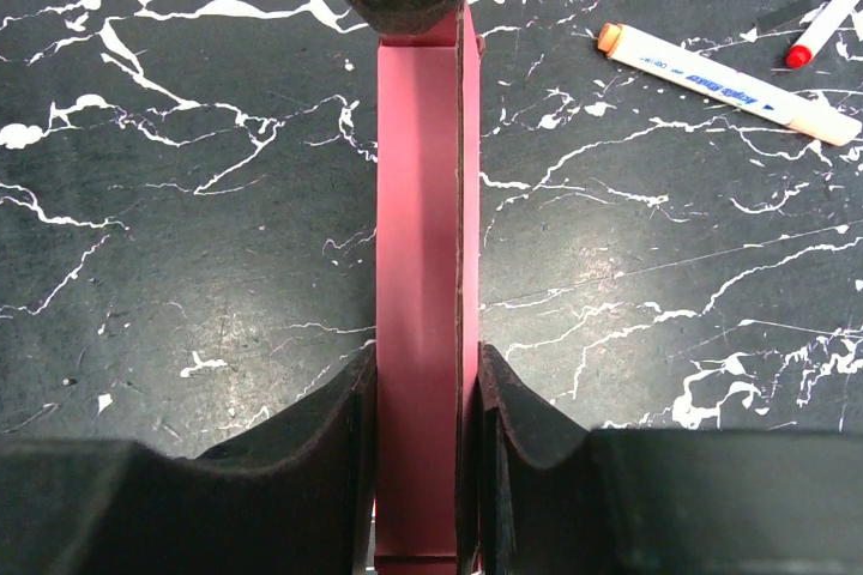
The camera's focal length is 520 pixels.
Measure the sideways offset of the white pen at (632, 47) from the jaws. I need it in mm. About 81 mm right, I think.
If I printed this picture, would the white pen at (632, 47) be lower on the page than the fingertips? No.
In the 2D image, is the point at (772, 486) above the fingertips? No.
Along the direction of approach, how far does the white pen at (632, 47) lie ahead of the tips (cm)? That'd be 12.6 cm.
